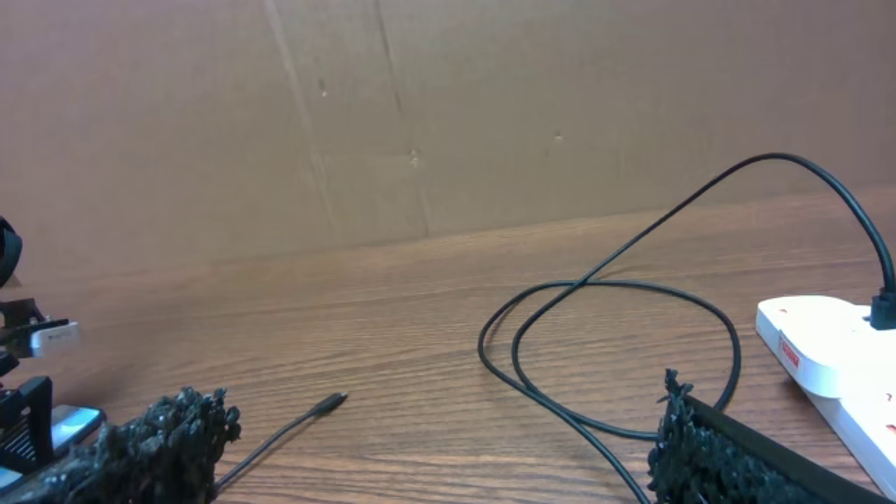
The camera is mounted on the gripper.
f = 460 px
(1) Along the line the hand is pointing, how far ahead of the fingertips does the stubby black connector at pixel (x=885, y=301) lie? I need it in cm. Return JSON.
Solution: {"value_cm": 16.0}
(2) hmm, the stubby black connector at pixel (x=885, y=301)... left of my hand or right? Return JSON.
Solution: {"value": "right"}
